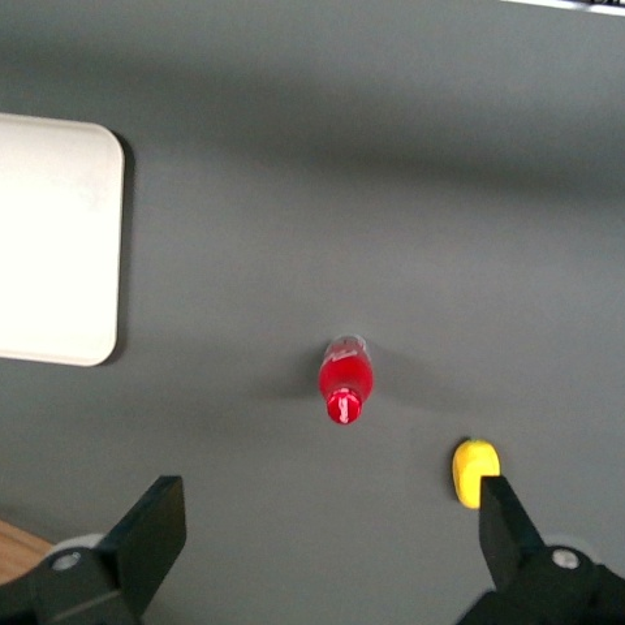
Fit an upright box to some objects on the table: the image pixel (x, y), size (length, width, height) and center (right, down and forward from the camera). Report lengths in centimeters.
red bottle: [345, 373]; [4.7, 4.1, 18.3]; [3.4, 5.3, 48.6] cm

